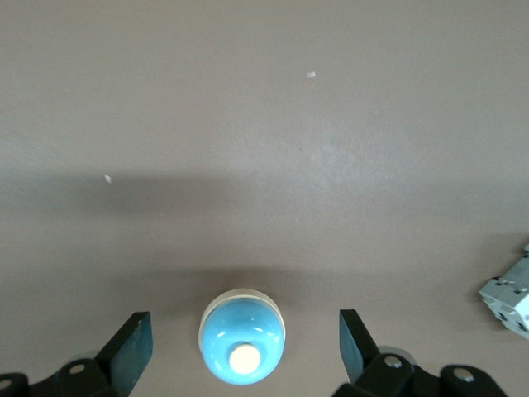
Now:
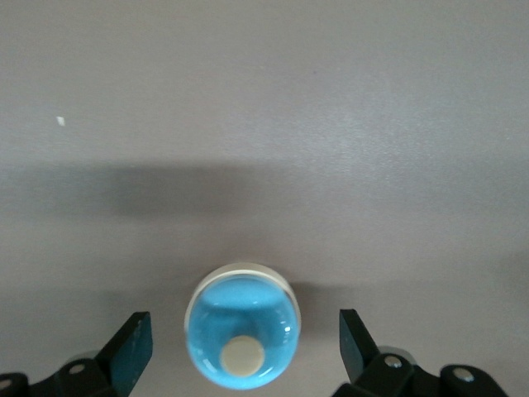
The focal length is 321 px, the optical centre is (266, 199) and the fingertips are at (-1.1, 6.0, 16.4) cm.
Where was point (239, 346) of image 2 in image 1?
[241, 350]
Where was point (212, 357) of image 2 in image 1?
[221, 359]
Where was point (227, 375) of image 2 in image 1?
[232, 372]
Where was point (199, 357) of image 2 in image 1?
[211, 360]
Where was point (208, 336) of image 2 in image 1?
[218, 344]
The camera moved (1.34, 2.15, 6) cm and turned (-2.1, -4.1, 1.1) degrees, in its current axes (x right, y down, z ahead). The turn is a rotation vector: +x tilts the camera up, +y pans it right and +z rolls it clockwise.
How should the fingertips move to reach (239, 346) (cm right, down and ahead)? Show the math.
In image 1: (241, 350)
Lens distortion: small
With the camera's turn undone = (241, 350) rotated by (2.1, 4.1, -1.1) degrees = (267, 336)
Parallax in x = 267 - 239 = 28 px
Pixels from centre = 267 - 266 = 1 px
Depth = (focal length × move right - pixels from centre × move ahead) / parallax = (321 × 1.34 - 1 × 6) / 28 = (430.14 - 6) / 28 = 424.14 / 28 = 15.1 cm
Right of the camera = (x - centre x) × depth / focal length = (239 - 266) × 15.1 / 321 = -1.3 cm
Down from the camera = (y - centre y) × depth / focal length = (346 - 199) × 15.1 / 321 = 6.9 cm
Offset = (right, down, depth) - fingertips = (-1.3, 6.9, 15.1) - (-1.1, 6.0, 16.4) = (-0.2, 0.9, -1.3) cm
Between the fingers? yes
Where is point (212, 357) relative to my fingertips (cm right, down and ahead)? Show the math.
In image 1: (221, 359)
Lens distortion: small
With the camera's turn undone = (221, 359) rotated by (2.1, 4.1, -1.1) degrees = (248, 344)
Parallax in x = 248 - 212 = 36 px
Pixels from centre = 248 - 266 = -18 px
Depth = (focal length × move right - pixels from centre × move ahead) / parallax = (321 × 1.34 - (-18) × 6) / 36 = (430.14 - (-108)) / 36 = 538.14 / 36 = 14.9 cm
Right of the camera = (x - centre x) × depth / focal length = (212 - 266) × 14.9 / 321 = -2.5 cm
Down from the camera = (y - centre y) × depth / focal length = (357 - 199) × 14.9 / 321 = 7.3 cm
Offset = (right, down, depth) - fingertips = (-2.5, 7.3, 14.9) - (-1.1, 6.0, 16.4) = (-1.4, 1.3, -1.5) cm
Between the fingers? maybe
